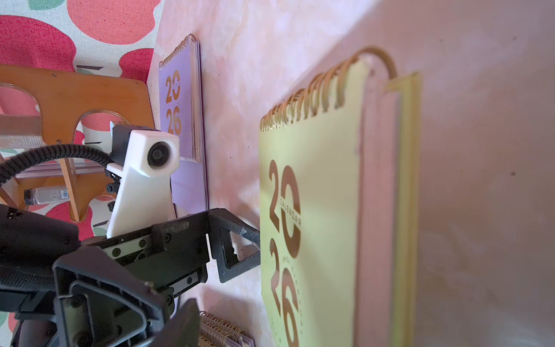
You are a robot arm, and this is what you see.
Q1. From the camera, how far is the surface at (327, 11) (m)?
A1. 0.144 meters.

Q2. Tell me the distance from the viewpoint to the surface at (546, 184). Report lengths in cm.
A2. 8.2 centimeters.

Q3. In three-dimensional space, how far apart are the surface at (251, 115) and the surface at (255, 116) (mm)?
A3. 5 millimeters.

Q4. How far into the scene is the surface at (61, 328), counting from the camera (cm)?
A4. 11.8 centimeters.

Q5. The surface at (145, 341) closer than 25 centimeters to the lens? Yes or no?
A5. Yes.

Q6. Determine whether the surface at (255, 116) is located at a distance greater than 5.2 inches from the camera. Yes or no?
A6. Yes.

